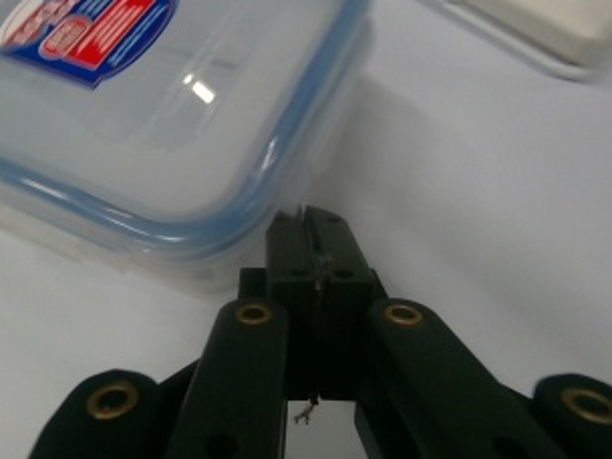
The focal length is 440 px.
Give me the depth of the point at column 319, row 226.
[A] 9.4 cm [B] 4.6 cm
A

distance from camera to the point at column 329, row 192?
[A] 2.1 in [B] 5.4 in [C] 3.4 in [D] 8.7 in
B

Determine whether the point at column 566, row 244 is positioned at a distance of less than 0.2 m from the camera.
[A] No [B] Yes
B

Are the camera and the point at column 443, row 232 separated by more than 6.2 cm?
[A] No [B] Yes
B

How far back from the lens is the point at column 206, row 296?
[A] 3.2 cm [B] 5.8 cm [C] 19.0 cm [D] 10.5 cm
D

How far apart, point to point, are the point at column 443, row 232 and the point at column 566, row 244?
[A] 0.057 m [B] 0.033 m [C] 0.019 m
B

